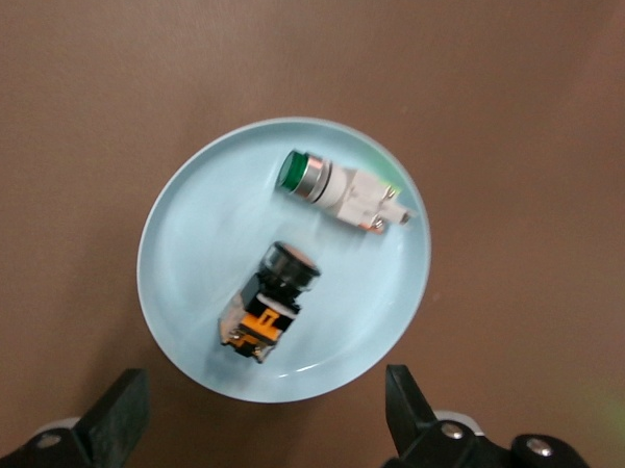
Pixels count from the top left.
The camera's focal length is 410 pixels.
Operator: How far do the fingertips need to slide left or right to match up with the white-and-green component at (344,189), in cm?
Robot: Estimate: 3.8 cm to the right.
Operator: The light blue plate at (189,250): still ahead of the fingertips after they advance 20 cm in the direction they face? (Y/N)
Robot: N.
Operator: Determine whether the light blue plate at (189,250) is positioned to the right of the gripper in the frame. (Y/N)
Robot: N.
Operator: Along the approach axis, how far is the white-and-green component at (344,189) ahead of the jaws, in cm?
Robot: That'd be 7.5 cm.
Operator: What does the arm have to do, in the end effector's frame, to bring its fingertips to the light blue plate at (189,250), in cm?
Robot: Move the gripper 5.5 cm to the left, 3.8 cm up and 8.6 cm forward.
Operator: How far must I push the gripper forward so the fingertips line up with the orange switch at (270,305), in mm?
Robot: 68 mm in the pointing direction.
